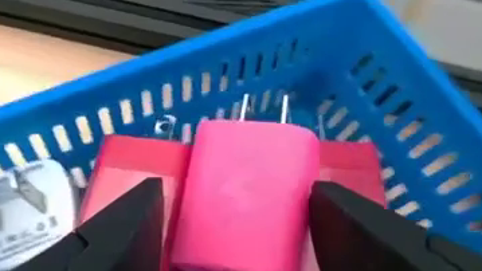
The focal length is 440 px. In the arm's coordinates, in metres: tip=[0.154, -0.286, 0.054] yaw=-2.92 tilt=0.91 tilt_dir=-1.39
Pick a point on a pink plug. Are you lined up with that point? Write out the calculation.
Pink plug: at (243, 201)
Spot straight below the gripper: (234, 194)
Error right in the picture ≈ -0.001 m
Error up in the picture ≈ -0.009 m
Picture right, in the arm's axes = (cos(yaw), sin(yaw)) = (cos(-2.92), sin(-2.92)) = (-0.976, -0.220)
Picture up, in the arm's axes = (-sin(yaw), cos(yaw)) = (0.220, -0.976)
Move = error right · picture right + error up · picture up = -0.001 · (-0.976, -0.220) + (-0.009) · (0.220, -0.976) = (-0.001, 0.009) m
Goal = tip + move = (0.154, -0.286) + (-0.001, 0.009) = (0.153, -0.277) m
Distance to move = √((-0.001)² + 0.009²) = 0.009 m
Lined up (within 0.02 m)? 0.009 < 0.02, so yes
